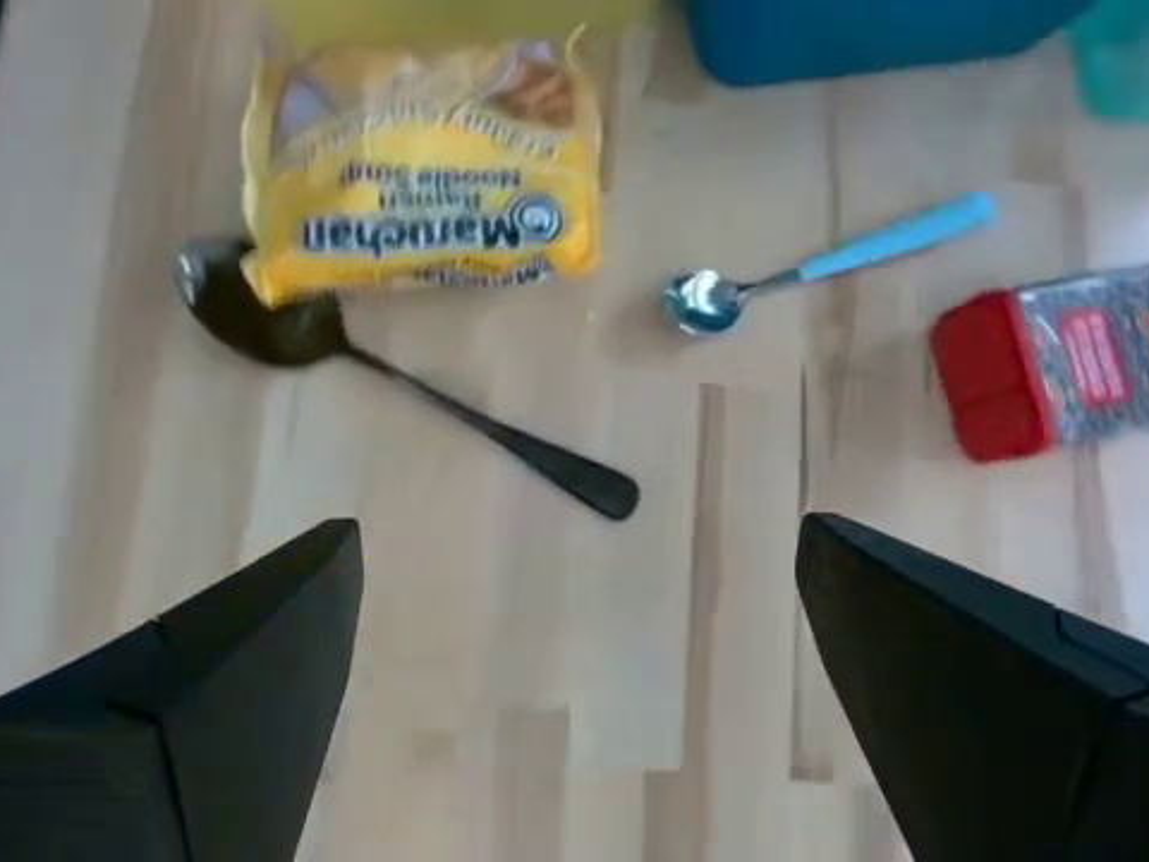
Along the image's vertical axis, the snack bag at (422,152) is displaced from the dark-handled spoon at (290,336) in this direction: up.
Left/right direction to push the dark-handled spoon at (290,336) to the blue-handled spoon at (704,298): right.
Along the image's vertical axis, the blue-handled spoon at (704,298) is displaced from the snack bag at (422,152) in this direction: down.
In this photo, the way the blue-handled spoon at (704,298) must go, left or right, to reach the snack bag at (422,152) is left.
